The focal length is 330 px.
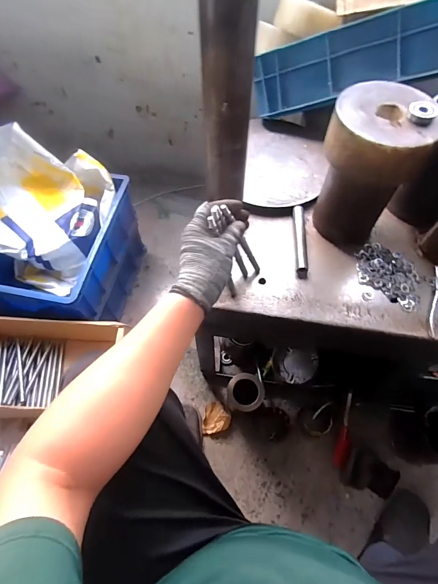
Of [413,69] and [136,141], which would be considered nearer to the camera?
[413,69]

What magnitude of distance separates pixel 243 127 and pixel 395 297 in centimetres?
37.1

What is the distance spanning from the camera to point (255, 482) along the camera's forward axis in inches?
32.12

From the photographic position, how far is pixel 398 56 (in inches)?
23.83

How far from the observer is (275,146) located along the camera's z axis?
71.6 centimetres

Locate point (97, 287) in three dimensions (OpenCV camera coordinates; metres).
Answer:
(-0.306, -0.010, 0.843)

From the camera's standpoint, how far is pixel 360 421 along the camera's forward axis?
0.889 m

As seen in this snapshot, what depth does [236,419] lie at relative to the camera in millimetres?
874

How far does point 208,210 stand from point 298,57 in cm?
44.3

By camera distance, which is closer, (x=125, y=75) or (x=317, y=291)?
(x=317, y=291)

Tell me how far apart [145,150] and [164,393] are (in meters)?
1.029

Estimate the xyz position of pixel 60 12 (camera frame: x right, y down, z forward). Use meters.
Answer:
(-0.436, -0.772, 0.922)

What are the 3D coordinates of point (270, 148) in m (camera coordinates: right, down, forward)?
(0.111, -0.310, 0.712)

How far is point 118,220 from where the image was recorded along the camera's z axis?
35.29 inches

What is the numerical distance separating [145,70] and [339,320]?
3.156 feet

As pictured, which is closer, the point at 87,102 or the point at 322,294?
the point at 322,294

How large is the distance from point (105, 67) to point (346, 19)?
72.4cm

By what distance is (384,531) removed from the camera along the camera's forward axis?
0.720m

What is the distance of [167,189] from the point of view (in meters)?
1.306

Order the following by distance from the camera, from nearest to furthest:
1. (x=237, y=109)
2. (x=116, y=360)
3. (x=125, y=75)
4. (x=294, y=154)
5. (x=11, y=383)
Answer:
(x=116, y=360), (x=237, y=109), (x=294, y=154), (x=11, y=383), (x=125, y=75)

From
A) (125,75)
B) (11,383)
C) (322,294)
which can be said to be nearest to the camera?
(322,294)

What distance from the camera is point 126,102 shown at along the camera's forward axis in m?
1.087

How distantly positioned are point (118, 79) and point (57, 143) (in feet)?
1.041
